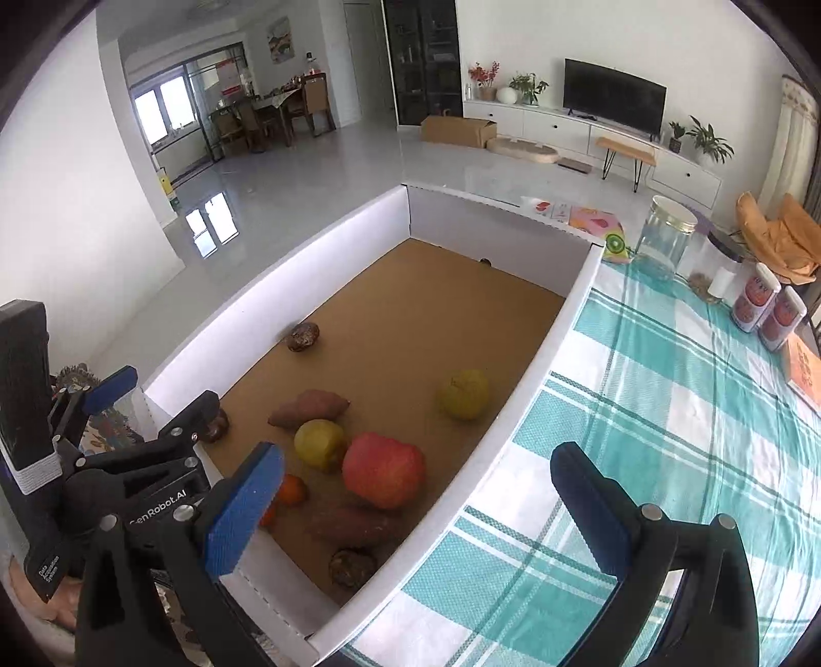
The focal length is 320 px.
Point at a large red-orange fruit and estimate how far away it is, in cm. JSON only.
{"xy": [383, 471], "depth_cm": 21.1}
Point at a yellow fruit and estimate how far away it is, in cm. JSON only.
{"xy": [320, 443], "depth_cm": 25.7}
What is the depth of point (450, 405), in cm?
28.0
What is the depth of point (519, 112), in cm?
201.0
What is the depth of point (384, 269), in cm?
44.7
